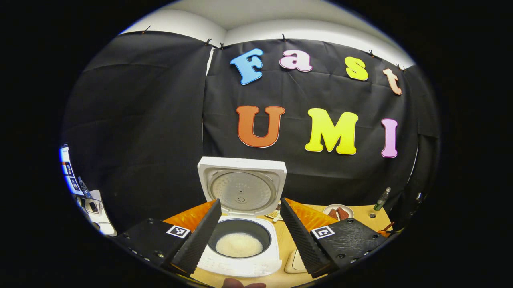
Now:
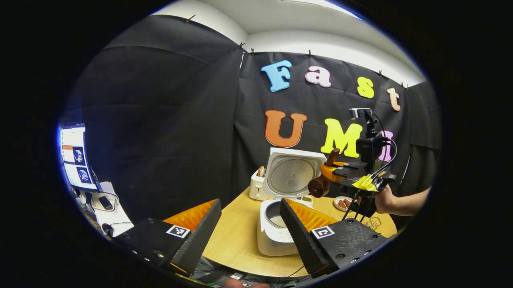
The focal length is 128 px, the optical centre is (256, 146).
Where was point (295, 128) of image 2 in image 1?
[272, 123]
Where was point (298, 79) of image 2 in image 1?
[272, 67]
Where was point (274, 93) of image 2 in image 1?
[246, 87]
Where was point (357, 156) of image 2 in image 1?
[354, 152]
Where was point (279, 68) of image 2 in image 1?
[249, 58]
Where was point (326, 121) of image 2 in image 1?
[310, 111]
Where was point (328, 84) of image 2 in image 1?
[309, 67]
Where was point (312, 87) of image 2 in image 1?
[289, 74]
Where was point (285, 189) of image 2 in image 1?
[237, 206]
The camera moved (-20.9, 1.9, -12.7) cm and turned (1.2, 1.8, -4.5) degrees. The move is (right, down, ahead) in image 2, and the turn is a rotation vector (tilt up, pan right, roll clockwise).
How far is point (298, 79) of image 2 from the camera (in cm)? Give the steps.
In image 1: (272, 67)
Lens distortion: too large to triangulate
Depth by eye ≈ 86.0 cm
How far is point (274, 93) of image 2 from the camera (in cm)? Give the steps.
In image 1: (246, 87)
Lens distortion: too large to triangulate
Depth by eye ≈ 93.0 cm
